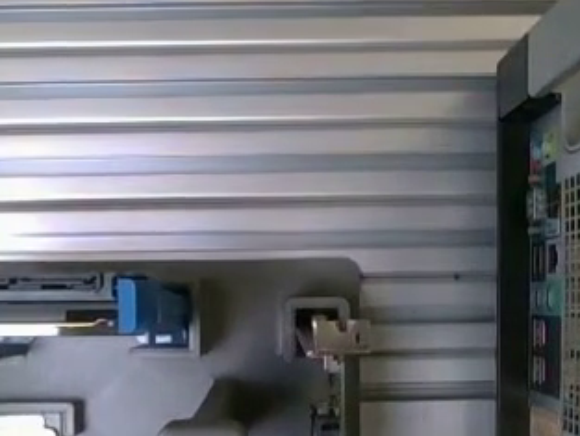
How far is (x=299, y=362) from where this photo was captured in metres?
0.370

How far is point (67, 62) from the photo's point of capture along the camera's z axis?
390 millimetres

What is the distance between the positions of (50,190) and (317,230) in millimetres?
140

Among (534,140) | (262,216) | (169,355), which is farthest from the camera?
(262,216)

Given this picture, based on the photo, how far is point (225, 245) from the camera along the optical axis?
1.251 ft

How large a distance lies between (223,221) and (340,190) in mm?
63

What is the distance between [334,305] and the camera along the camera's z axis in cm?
33.5

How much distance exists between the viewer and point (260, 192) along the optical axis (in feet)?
1.263

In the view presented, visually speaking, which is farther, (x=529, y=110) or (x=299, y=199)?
(x=299, y=199)

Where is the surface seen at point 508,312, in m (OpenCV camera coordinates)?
(0.108, 0.047, 0.360)

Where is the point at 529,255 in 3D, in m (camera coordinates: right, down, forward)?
(0.117, 0.019, 0.360)

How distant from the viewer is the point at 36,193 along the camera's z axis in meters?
0.382

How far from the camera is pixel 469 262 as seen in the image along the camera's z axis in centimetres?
38.3

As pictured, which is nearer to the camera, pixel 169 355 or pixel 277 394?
pixel 169 355

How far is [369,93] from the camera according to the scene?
392mm

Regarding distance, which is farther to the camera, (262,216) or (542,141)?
(262,216)

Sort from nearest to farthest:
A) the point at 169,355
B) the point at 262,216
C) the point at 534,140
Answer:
1. the point at 169,355
2. the point at 534,140
3. the point at 262,216

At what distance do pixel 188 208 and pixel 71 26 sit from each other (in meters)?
0.112

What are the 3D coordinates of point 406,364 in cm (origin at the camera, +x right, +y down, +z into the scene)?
(6.1, 7.6, 37.6)

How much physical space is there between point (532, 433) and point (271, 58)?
9.06 inches

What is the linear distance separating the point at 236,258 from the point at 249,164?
49 mm

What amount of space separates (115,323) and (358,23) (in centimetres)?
23.6

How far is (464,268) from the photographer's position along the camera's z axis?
38.3 centimetres
